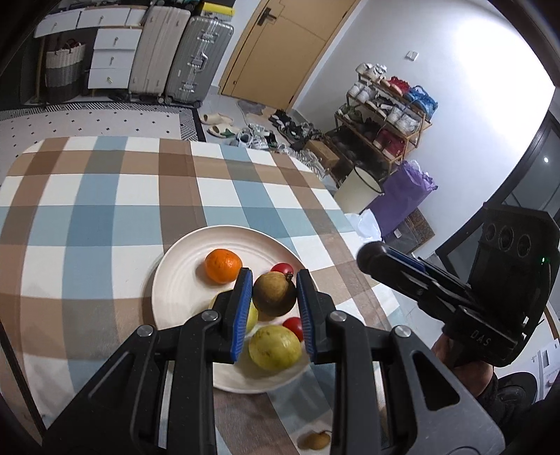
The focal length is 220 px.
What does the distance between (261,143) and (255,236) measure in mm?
1317

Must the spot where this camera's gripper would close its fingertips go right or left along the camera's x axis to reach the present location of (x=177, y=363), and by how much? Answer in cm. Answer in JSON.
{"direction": "left", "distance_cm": 3.1}

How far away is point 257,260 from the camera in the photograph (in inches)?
13.53

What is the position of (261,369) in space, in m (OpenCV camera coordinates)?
(-0.016, 0.192, 0.231)

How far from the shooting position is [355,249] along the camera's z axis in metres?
0.520

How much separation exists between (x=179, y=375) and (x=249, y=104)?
302.4 cm

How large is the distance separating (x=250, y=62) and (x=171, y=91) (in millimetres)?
1307

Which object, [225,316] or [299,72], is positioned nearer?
[225,316]

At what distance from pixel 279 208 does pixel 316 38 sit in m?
3.110

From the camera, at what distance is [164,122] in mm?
1360

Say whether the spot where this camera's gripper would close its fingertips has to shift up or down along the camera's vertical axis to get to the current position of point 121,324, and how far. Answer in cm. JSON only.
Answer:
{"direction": "down", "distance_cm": 9.2}

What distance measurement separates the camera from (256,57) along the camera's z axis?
2203mm

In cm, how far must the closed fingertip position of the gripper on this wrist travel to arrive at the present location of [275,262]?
22.6

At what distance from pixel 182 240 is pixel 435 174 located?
2043 millimetres

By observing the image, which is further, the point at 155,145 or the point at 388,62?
the point at 388,62

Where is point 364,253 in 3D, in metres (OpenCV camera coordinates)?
(0.065, 0.024, 0.146)

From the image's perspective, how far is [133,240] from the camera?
0.881 feet

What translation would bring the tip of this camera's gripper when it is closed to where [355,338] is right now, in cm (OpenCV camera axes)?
(2.9, 0.7, -6.6)

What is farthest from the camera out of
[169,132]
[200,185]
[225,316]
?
[169,132]

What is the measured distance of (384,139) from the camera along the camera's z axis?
63.45 inches

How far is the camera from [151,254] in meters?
0.271

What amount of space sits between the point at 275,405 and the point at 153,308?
20.0cm

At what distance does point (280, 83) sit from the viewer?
2.689 metres

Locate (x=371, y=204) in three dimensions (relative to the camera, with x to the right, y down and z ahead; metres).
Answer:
(0.826, -0.131, 1.695)

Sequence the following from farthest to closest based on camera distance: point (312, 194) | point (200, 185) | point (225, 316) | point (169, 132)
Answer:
point (169, 132) > point (312, 194) > point (200, 185) > point (225, 316)

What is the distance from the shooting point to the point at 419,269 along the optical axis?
141mm

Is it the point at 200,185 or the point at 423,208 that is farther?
the point at 423,208
